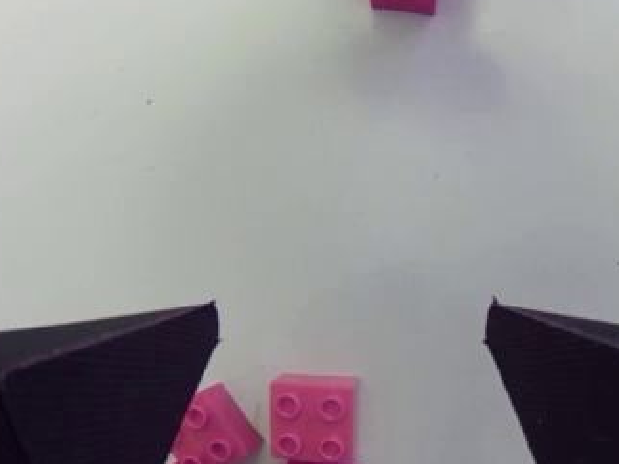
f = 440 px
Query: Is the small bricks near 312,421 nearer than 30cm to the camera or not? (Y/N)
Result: Y
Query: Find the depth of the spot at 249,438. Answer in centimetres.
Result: 16.3cm
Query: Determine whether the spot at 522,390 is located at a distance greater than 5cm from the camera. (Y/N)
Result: Y
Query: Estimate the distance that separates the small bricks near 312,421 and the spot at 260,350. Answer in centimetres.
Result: 3.9cm
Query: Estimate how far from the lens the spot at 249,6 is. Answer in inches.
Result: 8.0in
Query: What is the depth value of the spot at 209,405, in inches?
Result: 6.3in
